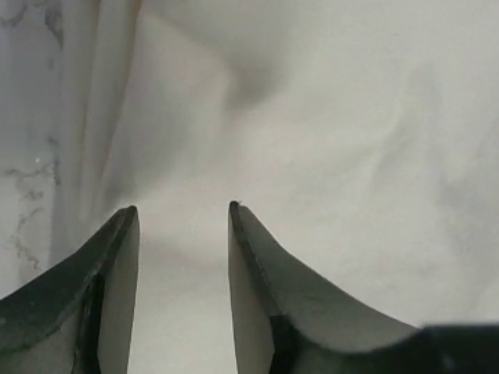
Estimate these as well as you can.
1. How distant is the cloth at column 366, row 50 from the gripper fingertips? [mm]
I estimate 69 millimeters.
